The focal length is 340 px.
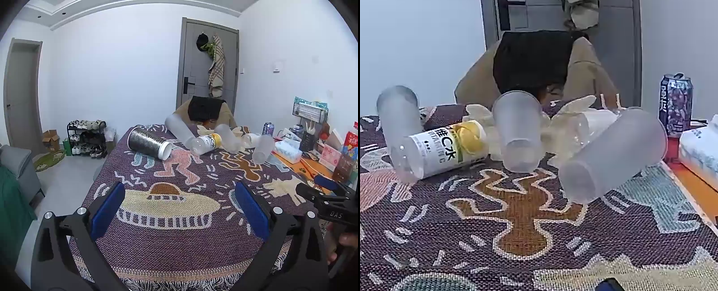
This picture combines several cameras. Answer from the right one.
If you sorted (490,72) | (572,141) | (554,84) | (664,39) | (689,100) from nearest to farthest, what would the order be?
(572,141)
(689,100)
(554,84)
(490,72)
(664,39)

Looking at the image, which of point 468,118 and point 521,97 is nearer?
point 521,97

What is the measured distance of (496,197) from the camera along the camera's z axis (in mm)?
405

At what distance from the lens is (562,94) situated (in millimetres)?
1102

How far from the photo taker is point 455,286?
262 millimetres

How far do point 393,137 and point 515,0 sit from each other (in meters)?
1.487

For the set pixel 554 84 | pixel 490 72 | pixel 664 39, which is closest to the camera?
pixel 554 84

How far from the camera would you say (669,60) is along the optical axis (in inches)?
62.67

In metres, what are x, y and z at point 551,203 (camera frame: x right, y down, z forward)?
(0.016, 0.067, 0.395)

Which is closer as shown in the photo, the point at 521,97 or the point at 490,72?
the point at 521,97

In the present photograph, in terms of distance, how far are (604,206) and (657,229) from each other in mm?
71

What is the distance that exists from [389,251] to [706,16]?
1385mm

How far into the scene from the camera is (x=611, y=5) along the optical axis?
1809 millimetres

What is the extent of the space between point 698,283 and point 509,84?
100.4cm

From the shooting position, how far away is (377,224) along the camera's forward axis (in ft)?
1.131

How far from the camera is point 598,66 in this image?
1022 mm

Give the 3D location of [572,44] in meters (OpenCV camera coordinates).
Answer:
(0.119, -0.329, 1.086)

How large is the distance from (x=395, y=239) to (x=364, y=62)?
5.816 ft

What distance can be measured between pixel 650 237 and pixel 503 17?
66.21 inches

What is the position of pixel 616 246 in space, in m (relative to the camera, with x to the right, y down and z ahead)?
(0.079, 0.095, 0.315)

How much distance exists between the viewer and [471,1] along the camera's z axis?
1731 millimetres

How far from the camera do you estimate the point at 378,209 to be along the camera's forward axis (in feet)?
1.233

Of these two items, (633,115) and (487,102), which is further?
(487,102)
